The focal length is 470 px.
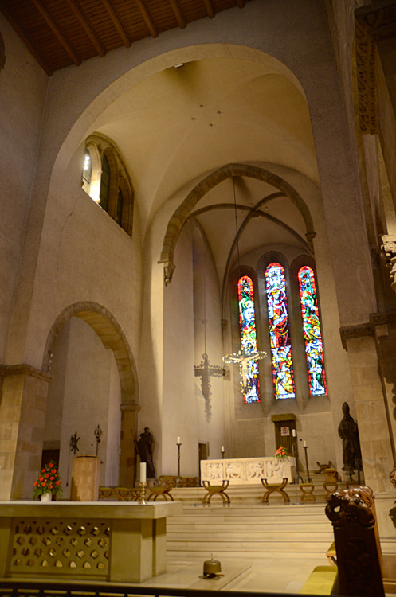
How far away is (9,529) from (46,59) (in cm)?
1044

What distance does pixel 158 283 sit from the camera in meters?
14.1

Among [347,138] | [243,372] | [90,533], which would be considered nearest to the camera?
[90,533]

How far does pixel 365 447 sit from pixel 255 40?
26.5 ft

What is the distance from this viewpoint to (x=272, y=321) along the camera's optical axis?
741 inches

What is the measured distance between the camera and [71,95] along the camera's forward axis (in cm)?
1088

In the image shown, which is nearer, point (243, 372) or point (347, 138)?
point (347, 138)

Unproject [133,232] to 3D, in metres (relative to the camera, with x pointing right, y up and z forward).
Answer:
(-1.94, 2.00, 14.14)

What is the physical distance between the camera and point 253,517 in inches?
316

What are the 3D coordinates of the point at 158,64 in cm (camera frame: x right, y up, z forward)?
(-88, 527, 1060)

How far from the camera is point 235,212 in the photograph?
56.5 feet

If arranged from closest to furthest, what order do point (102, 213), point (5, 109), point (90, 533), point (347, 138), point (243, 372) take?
1. point (90, 533)
2. point (347, 138)
3. point (5, 109)
4. point (102, 213)
5. point (243, 372)

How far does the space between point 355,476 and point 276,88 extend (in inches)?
373

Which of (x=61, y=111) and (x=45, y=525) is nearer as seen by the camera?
(x=45, y=525)

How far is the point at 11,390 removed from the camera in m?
8.52

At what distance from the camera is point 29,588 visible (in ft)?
5.62

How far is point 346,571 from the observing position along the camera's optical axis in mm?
2324

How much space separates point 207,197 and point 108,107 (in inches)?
226

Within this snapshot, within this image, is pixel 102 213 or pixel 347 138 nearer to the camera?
pixel 347 138

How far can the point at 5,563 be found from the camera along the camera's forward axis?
449cm

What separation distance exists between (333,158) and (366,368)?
3616 mm

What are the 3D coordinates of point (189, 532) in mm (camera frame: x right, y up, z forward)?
(-142, -3808, 7633)

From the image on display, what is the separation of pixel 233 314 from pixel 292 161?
25.3 ft
